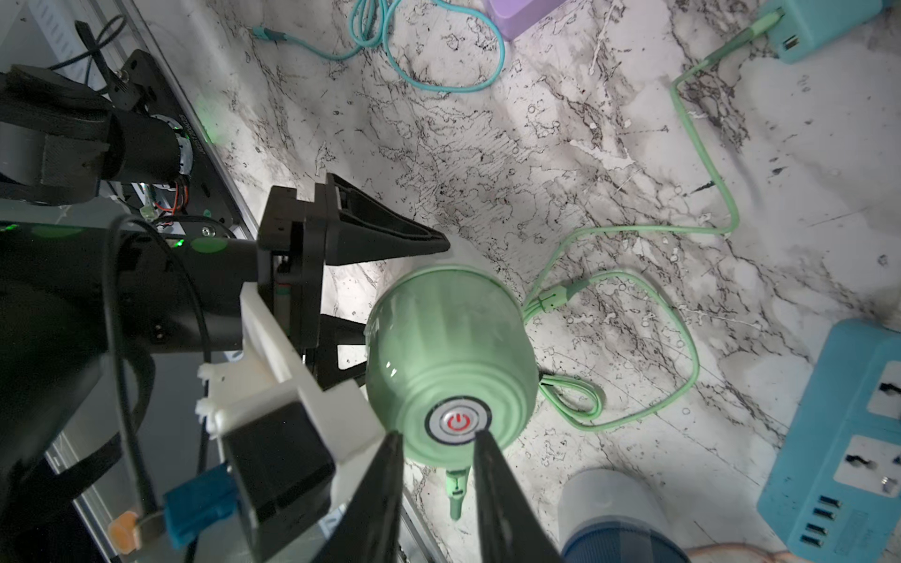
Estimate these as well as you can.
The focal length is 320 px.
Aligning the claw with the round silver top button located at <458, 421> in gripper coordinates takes 0.7 cm right and 2.6 cm down.
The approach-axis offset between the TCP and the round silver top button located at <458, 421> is 3.2 cm.
